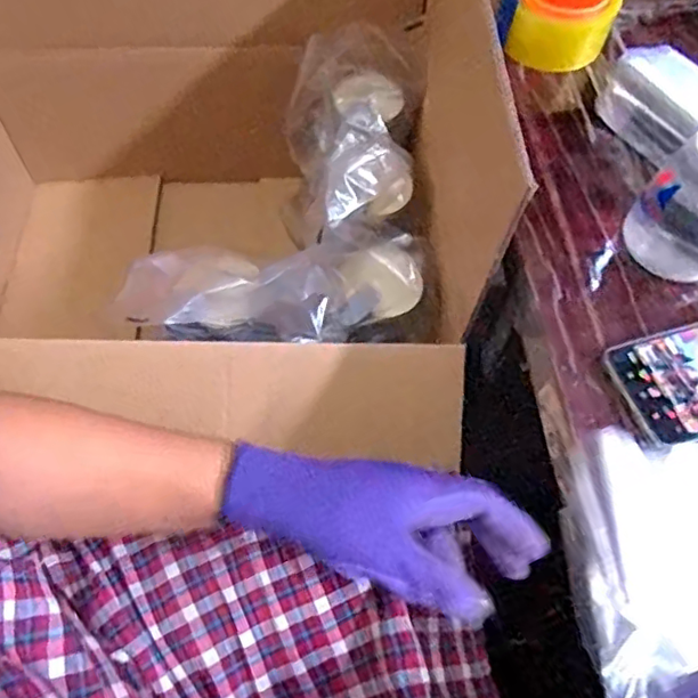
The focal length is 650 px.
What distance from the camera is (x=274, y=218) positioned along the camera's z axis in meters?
1.121

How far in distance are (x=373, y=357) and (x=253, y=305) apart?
13.3 cm

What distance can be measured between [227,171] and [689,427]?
84.3 centimetres

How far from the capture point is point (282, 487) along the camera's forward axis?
37.9 centimetres

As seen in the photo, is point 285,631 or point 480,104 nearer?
point 285,631

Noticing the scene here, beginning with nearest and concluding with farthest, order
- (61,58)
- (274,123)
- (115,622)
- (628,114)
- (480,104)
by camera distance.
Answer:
(115,622), (628,114), (480,104), (61,58), (274,123)

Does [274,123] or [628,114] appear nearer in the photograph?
[628,114]

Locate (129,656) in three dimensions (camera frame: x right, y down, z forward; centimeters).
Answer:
(-15.1, 20.7, 44.8)

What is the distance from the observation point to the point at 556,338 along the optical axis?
0.504 m

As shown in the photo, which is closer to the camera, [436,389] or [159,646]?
[159,646]

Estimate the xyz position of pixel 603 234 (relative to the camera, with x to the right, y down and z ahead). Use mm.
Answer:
(206, -96, 554)

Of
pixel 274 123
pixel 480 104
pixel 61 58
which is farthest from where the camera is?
pixel 274 123

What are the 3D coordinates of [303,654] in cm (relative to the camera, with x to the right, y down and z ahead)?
(-3.4, 21.0, 47.3)

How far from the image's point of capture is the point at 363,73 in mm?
822

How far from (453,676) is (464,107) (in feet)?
1.966

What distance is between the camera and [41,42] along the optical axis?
0.871 metres

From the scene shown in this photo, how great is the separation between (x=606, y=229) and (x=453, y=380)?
0.614 feet

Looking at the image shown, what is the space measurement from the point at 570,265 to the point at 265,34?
0.586 m

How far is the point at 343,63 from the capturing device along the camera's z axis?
2.616 ft

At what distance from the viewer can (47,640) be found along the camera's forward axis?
35.0cm

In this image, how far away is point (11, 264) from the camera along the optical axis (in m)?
1.012

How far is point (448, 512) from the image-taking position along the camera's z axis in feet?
1.277

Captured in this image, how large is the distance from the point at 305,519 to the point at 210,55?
76.9 cm
